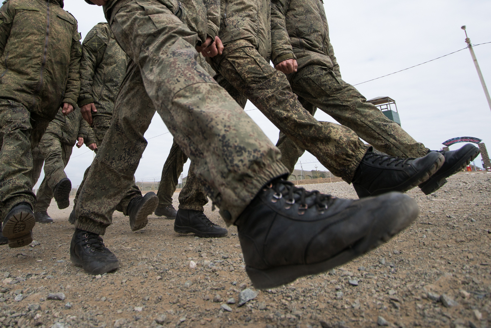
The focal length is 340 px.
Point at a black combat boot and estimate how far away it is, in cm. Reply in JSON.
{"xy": [313, 230], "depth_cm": 62.3}
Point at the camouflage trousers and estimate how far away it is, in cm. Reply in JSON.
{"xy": [290, 111], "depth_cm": 110.6}
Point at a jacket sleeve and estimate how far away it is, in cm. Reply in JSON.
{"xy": [73, 69], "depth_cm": 165.9}
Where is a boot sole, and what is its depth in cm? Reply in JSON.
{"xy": [363, 246], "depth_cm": 59.1}
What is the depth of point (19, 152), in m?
1.320
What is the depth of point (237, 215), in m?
0.665
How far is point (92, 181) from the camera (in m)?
1.063
